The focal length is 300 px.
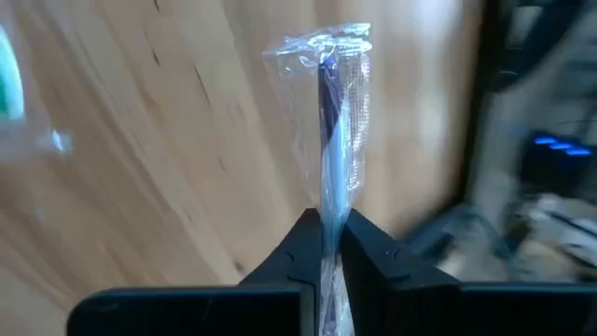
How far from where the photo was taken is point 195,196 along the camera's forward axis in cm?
15.8

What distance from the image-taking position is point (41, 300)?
0.135 m

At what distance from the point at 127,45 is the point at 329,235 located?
0.103 m

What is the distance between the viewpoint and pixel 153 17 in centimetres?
11.4

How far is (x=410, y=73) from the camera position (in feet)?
0.706

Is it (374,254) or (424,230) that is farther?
(424,230)

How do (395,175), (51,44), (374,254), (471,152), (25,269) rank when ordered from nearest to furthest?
(374,254) → (51,44) → (25,269) → (395,175) → (471,152)

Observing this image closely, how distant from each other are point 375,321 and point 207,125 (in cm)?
11.5

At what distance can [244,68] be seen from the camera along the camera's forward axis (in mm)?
143

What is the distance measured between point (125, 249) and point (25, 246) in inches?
1.48

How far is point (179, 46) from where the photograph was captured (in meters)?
0.123

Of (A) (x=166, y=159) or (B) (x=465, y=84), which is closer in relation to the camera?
(A) (x=166, y=159)

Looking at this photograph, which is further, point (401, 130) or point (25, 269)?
point (401, 130)

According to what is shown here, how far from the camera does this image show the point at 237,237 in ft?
0.616

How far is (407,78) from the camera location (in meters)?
0.216

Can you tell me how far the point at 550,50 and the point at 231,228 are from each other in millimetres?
270

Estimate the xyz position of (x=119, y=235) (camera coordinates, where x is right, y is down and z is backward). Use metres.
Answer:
(-0.089, 0.033, -0.144)

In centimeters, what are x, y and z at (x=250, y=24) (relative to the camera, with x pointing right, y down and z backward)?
(-2.5, -6.5, -13.6)

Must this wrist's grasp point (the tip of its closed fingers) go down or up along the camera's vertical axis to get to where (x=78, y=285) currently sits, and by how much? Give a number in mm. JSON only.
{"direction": "down", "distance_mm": 38}

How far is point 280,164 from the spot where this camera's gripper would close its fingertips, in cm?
8.0

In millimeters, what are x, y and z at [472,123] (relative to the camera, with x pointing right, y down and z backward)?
(156, -41, -280)

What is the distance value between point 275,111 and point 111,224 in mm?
97

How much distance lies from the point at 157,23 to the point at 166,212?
0.088 m

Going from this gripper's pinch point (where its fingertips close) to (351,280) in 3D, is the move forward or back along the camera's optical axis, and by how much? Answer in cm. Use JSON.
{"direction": "back", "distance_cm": 2.8}

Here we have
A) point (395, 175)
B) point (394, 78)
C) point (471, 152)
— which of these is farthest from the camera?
point (471, 152)

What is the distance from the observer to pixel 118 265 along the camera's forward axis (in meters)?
0.150

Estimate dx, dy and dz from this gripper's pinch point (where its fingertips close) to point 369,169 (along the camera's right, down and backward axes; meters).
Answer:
(0.040, -0.017, -0.127)
